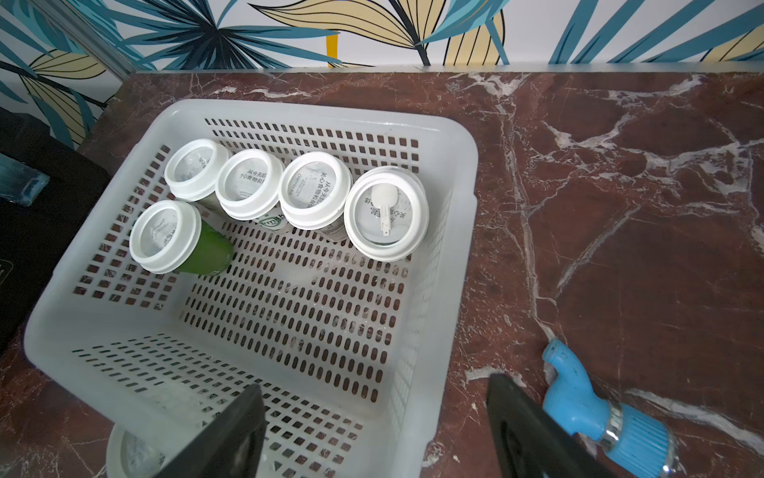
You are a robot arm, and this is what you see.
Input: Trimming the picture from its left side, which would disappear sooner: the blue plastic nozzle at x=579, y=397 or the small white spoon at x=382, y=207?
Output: the small white spoon
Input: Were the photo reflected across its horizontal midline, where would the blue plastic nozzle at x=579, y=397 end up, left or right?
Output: right
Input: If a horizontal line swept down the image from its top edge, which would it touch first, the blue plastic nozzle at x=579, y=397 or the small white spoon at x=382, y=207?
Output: the small white spoon
